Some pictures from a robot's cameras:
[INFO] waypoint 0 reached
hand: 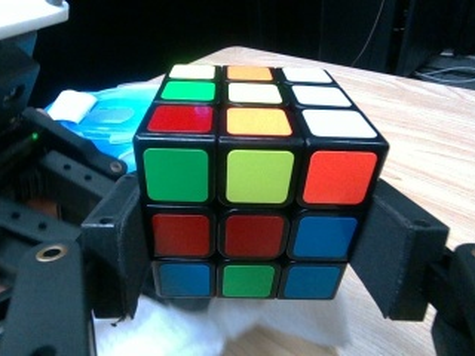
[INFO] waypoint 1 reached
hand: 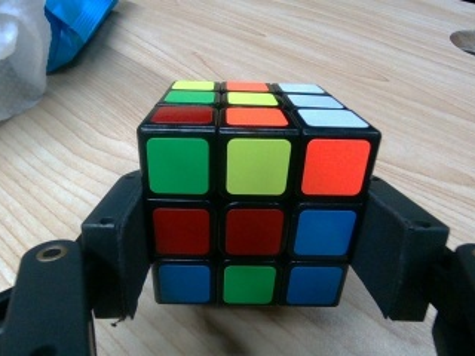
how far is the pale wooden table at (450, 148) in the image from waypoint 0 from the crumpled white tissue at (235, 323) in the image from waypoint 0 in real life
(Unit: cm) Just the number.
24.5
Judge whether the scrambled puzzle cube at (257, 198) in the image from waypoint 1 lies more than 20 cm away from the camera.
Nope
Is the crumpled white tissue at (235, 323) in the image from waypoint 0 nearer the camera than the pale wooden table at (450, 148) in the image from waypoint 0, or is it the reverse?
crumpled white tissue
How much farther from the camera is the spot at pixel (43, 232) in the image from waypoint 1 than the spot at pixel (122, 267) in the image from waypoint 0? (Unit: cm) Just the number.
6.1
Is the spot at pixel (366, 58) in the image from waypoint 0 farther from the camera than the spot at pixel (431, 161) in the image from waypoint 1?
Yep
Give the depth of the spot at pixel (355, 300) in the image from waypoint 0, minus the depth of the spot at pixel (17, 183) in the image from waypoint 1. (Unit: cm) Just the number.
5.0
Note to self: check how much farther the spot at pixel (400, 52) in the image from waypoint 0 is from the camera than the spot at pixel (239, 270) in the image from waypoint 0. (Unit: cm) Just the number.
133.2
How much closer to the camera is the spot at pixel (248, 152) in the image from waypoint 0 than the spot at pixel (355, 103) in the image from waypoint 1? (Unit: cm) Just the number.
13.0
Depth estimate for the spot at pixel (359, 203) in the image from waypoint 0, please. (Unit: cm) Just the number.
8.5
